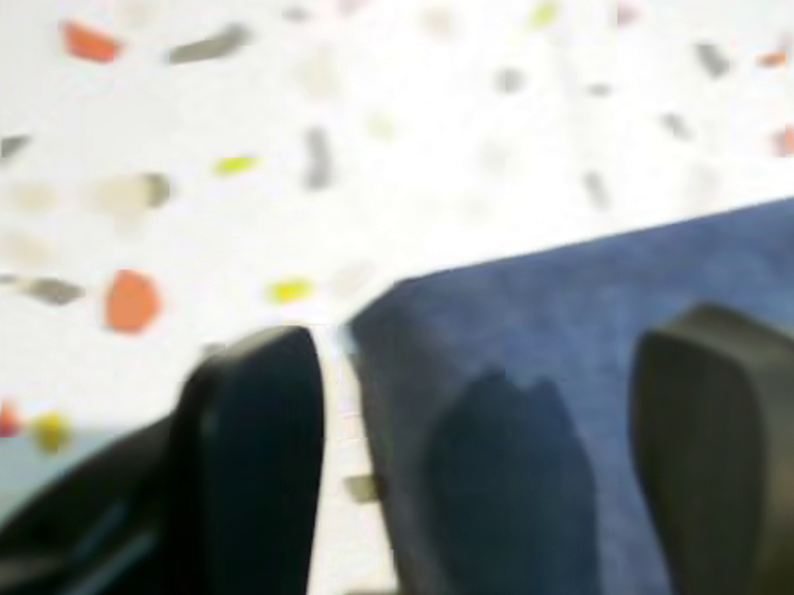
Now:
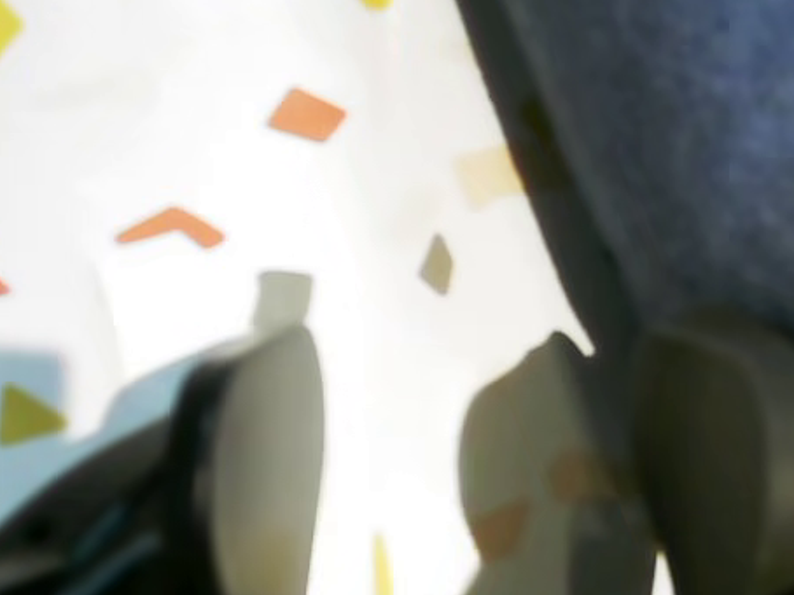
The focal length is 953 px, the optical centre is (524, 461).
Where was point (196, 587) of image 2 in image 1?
on the gripper
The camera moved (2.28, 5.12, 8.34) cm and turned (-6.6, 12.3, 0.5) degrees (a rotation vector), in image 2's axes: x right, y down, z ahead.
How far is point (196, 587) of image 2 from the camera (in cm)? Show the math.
Same point in image 1: it moves with the camera, so can't triangulate
Estimated depth ≈ 8.7 cm
